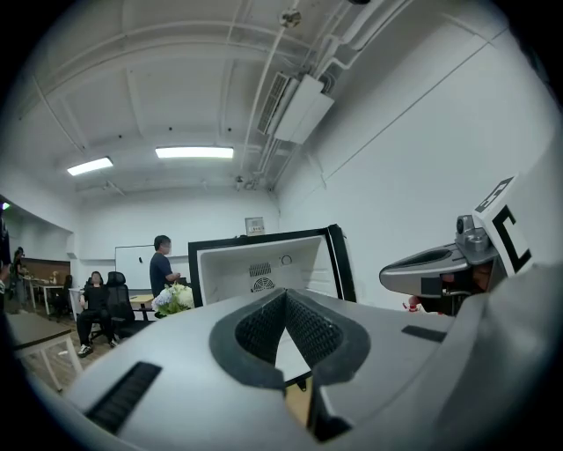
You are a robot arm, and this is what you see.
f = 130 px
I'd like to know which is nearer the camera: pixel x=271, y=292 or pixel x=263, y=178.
Pretty sure it's pixel x=271, y=292.
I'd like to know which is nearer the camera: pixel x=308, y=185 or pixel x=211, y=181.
Pretty sure it's pixel x=308, y=185.
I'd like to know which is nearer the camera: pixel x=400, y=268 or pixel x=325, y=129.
Pretty sure it's pixel x=400, y=268.
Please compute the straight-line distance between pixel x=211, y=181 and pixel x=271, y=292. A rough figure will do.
My estimate is 11ft.
